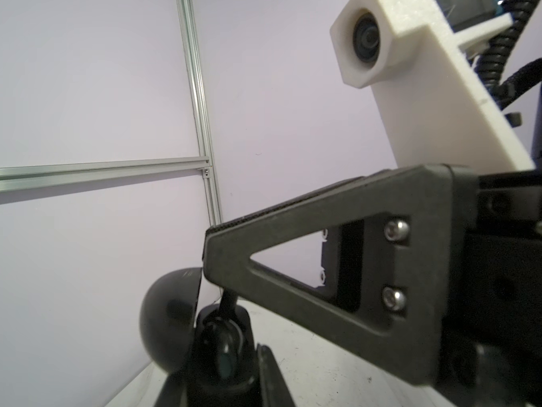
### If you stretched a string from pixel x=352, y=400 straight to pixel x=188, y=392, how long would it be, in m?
approx. 0.461 metres

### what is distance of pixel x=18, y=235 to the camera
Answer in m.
approx. 0.339 metres

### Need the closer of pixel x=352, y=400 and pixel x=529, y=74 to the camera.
pixel x=529, y=74

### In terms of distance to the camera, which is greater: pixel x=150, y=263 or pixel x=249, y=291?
pixel x=150, y=263

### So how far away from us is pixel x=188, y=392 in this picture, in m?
approx. 0.069 metres

